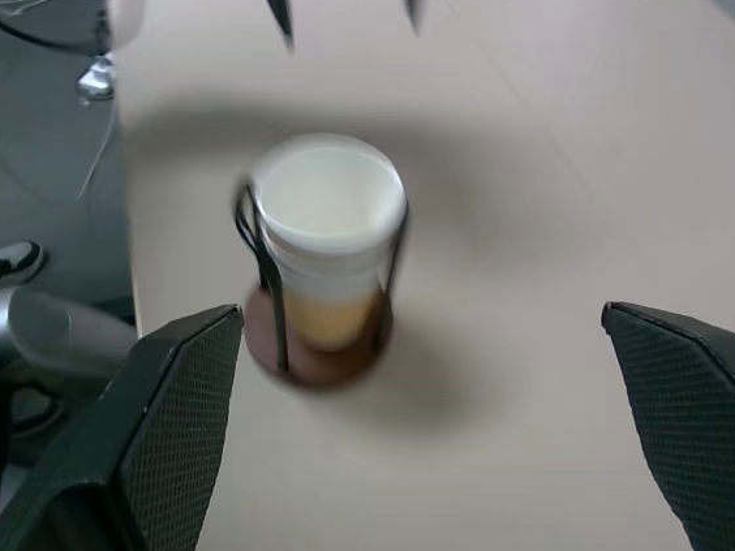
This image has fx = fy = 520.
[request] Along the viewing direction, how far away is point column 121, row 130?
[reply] around 45.0 cm
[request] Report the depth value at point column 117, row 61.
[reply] around 50.0 cm
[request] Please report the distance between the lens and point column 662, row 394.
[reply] around 8.4 cm
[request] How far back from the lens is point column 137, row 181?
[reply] around 42.2 cm
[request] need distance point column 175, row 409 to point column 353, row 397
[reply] around 26.6 cm
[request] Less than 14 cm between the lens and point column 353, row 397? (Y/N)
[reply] N
